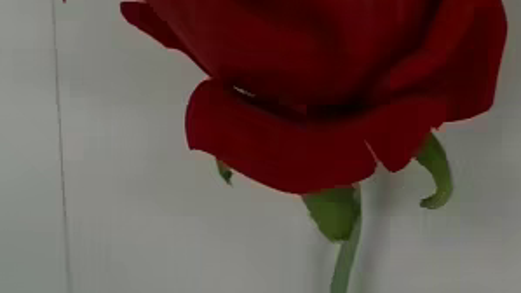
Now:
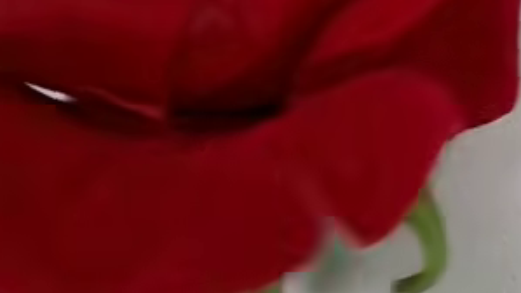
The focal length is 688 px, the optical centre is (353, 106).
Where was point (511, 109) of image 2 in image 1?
[507, 98]
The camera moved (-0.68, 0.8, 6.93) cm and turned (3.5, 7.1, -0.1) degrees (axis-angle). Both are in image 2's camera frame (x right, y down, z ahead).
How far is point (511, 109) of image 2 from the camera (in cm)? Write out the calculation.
Same point in image 1: (507, 98)
Lens distortion: small
Corrected for the turn = (507, 98) rotated by (-3.5, -7.1, 0.1) degrees = (420, 140)
Parallax in x = 420 - 511 = -91 px
Pixels from centre = 420 - 353 = 67 px
Depth = (focal length * move right - pixels from centre * move ahead) / parallax = (688 * (-0.68) - 67 * 6.93) / (-91) = (-467.84 - 464.31) / (-91) = -932.15 / (-91) = 10.2 cm
